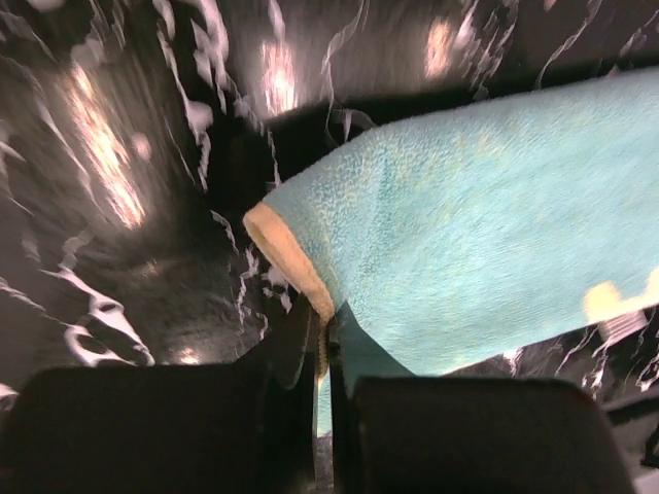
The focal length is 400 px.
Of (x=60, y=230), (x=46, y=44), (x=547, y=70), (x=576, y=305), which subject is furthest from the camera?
(x=576, y=305)

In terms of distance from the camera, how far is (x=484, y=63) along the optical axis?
0.15 m

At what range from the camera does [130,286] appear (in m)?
0.15

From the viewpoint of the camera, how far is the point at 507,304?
18.8 centimetres

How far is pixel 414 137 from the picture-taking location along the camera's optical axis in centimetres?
13.1

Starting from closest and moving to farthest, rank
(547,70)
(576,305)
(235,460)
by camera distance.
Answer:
(235,460) < (547,70) < (576,305)

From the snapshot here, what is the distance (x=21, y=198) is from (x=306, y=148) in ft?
0.31

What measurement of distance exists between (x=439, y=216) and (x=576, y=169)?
6.8 centimetres

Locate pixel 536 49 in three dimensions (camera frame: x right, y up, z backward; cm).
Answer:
(8.0, 7.8, -15.5)

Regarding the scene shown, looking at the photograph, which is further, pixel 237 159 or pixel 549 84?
pixel 549 84

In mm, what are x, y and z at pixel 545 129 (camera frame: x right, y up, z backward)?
(80, 45, -148)

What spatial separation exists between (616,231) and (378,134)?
14.1cm

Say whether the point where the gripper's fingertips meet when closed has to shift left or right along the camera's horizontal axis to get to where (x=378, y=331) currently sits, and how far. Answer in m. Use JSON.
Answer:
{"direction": "right", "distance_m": 0.021}

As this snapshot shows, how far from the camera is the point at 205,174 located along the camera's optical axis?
0.14 metres

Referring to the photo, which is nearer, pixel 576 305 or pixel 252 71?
pixel 252 71

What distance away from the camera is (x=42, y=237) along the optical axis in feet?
0.45

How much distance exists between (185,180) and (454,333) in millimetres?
131

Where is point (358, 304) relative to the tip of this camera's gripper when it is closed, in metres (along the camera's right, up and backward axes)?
(0.012, -0.001, -0.004)

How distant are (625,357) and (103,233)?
0.35 metres

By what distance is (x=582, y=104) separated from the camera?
151 millimetres

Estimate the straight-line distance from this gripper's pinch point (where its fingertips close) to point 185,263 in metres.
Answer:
0.06

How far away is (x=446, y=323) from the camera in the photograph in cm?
17.8

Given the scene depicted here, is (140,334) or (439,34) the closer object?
(439,34)

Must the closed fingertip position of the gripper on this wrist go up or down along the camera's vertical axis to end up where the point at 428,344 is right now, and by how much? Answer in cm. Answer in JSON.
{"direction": "down", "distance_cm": 2.3}

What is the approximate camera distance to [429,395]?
32mm

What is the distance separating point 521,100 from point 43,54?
0.15 metres

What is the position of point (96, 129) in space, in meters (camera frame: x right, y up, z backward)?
(-0.074, 0.038, -0.125)
